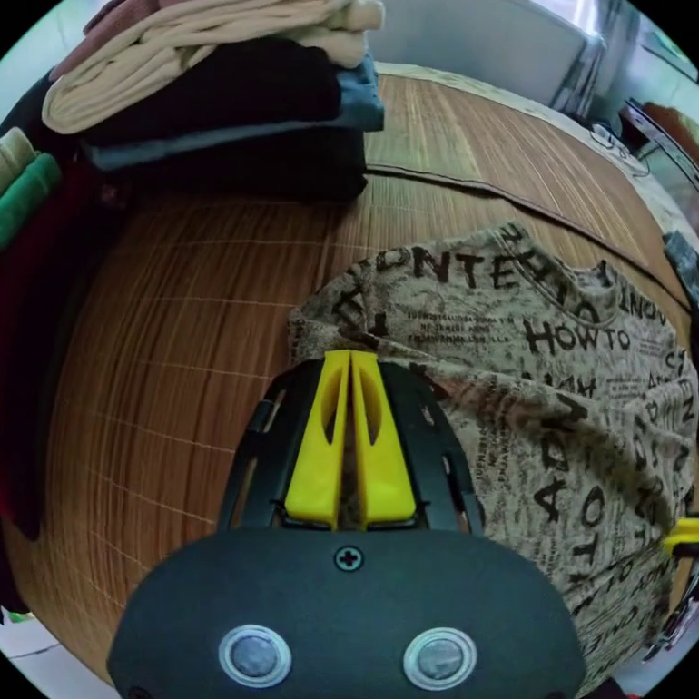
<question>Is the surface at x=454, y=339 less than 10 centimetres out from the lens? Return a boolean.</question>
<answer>false</answer>
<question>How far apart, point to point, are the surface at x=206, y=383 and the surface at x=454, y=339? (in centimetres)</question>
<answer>17.8 centimetres</answer>
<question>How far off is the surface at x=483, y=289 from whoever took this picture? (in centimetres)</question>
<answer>19.3 centimetres</answer>
